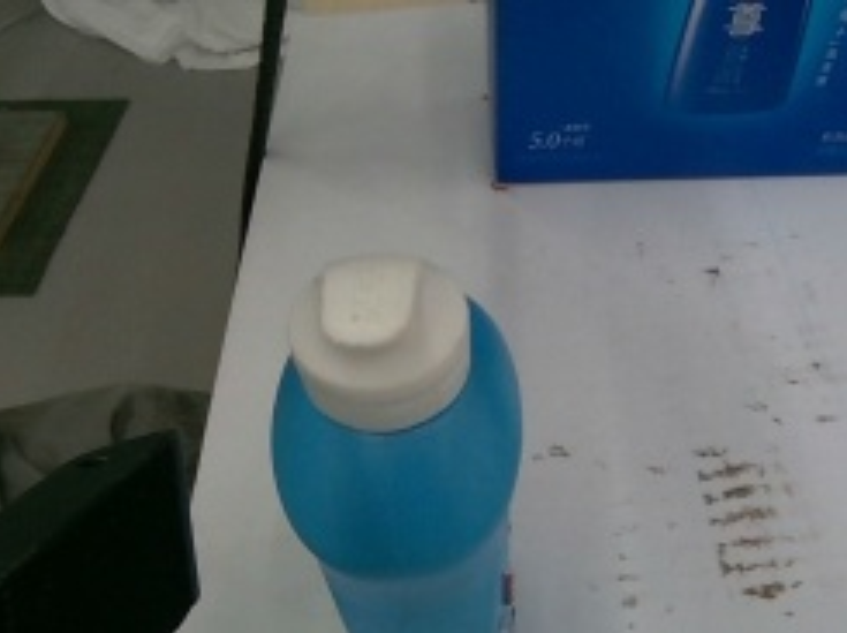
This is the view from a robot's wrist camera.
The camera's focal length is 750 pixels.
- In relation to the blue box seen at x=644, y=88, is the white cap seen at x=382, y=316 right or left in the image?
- Left
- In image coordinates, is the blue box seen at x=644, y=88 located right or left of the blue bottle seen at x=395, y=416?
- Right
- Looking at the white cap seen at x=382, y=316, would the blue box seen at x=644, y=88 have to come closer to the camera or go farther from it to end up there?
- Closer
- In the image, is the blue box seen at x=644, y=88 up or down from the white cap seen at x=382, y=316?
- Up
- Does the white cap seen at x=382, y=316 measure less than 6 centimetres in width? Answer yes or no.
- Yes
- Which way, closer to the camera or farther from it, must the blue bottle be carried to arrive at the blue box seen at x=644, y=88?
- Farther
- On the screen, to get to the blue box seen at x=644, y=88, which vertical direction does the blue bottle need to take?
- Up
